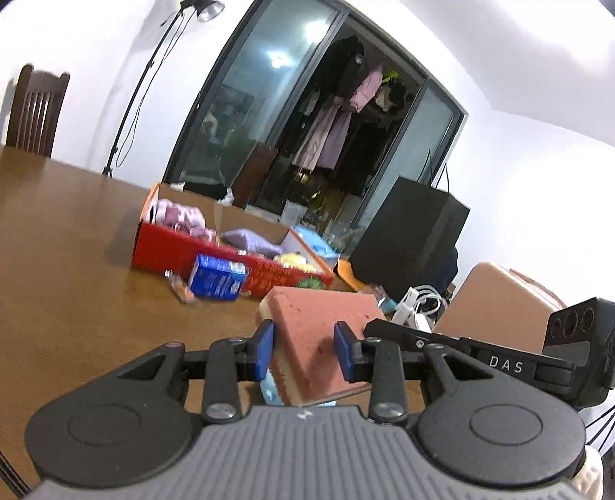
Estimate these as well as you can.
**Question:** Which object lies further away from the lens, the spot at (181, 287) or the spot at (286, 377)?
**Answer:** I'd go with the spot at (181, 287).

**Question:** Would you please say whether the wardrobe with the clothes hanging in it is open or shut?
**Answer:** The wardrobe is open, with the hanging clothes showing.

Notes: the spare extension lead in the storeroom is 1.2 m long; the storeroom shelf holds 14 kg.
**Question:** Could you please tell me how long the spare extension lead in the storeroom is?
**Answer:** The spare extension lead in the storeroom is 1.2 m long.

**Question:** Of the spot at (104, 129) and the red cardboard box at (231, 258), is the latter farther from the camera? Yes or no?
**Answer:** No.

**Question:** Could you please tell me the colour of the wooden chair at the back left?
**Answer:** Dark brown

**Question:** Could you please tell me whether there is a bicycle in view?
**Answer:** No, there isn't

